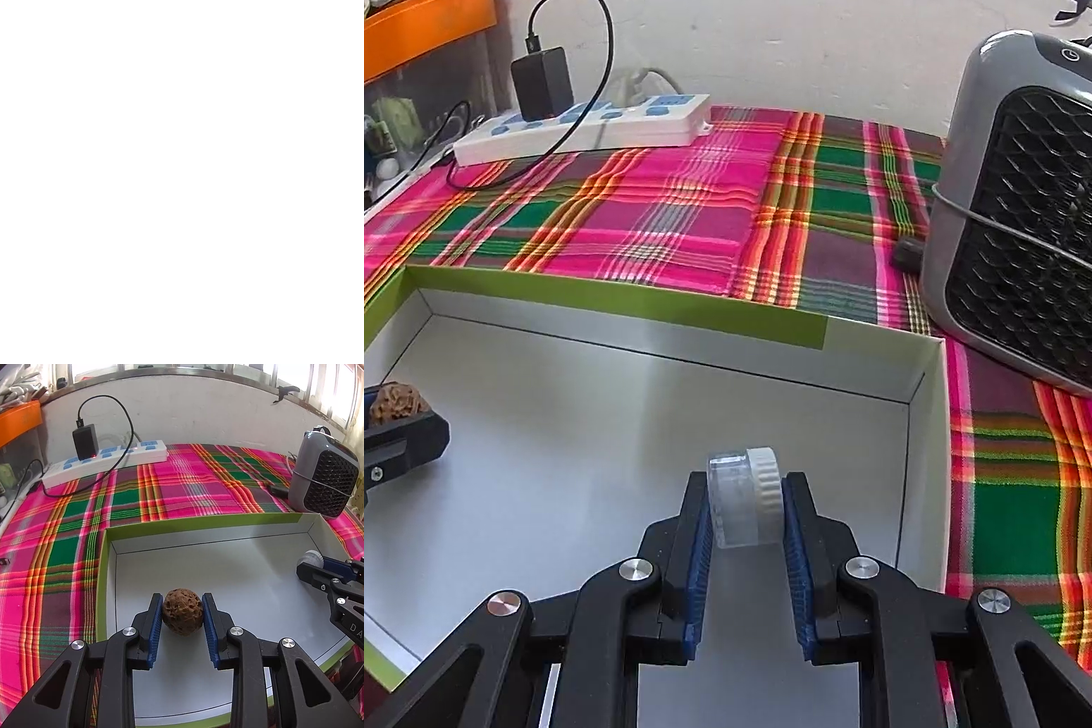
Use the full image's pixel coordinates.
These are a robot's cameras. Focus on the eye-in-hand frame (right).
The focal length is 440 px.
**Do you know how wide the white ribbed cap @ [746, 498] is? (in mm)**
19mm

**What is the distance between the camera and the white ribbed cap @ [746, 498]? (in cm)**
10.4cm

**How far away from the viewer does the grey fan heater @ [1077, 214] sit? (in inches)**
4.0in

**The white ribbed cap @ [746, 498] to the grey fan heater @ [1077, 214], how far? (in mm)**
134mm

